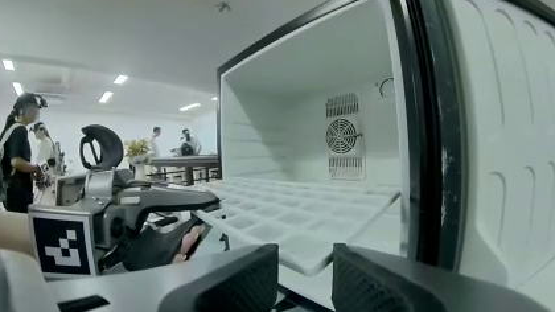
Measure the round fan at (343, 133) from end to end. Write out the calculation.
Physical size ~ 7.8 cm
Opposite edges: (329, 148), (352, 125)
Size in pixels = sqrt((352 - 329)**2 + (148 - 125)**2) = 33 px
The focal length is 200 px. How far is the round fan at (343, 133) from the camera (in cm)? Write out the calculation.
Depth = focal length * physical size / size in pixels = 200 * 7.8 / 33 = 47.3 cm
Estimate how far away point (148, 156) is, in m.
1.189
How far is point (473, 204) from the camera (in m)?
0.128
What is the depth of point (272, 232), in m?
0.134
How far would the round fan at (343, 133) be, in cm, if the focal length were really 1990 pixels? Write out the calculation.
Depth = focal length * physical size / size in pixels = 1990 * 7.8 / 33 = 470.4 cm
